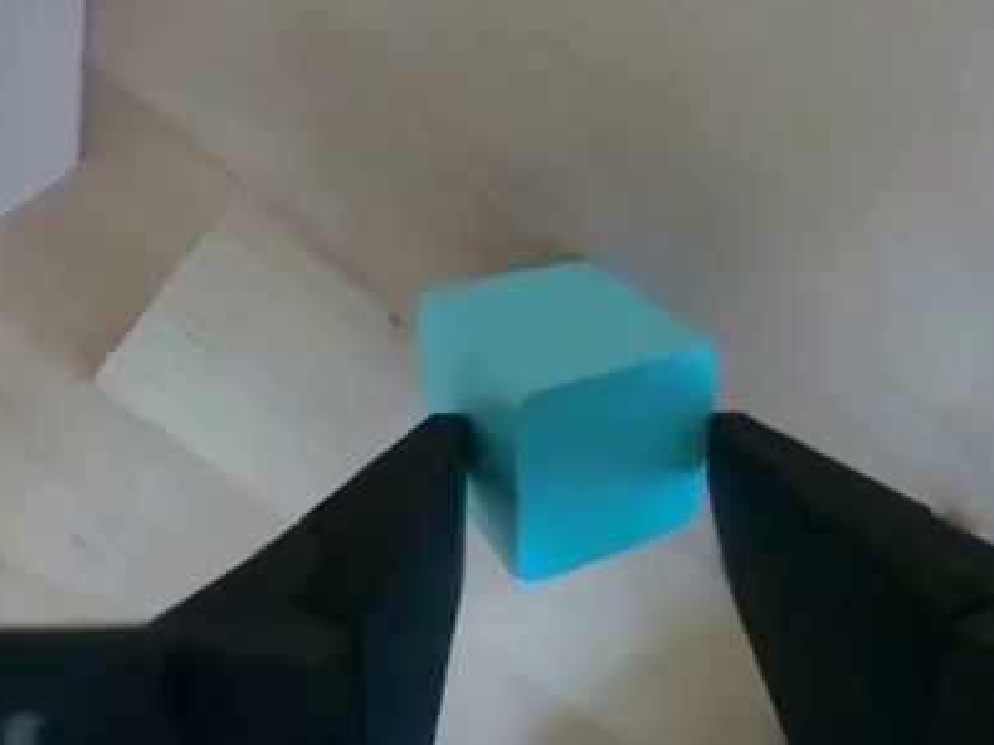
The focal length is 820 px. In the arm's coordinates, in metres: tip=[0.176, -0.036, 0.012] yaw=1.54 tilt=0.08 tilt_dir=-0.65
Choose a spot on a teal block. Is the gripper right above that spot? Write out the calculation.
Teal block: at (569, 449)
Where the gripper would land: (586, 455)
Error right in the picture ≈ -0.003 m
Error up in the picture ≈ 0.006 m
Picture right, in the arm's axes = (cos(yaw), sin(yaw)) = (cos(1.54), sin(1.54)) = (0.031, 1.000)
Picture up, in the arm's axes = (-sin(yaw), cos(yaw)) = (-1.000, 0.031)
Move = error right · picture right + error up · picture up = -0.003 · (0.031, 1.000) + 0.006 · (-1.000, 0.031) = (-0.006, -0.003) m
Target = tip + move = (0.176, -0.036) + (-0.006, -0.003) = (0.170, -0.039) m
Distance to move = √((-0.006)² + (-0.003)²) = 0.007 m
Lined up (within 0.02 m)? 0.007 < 0.02, so yes
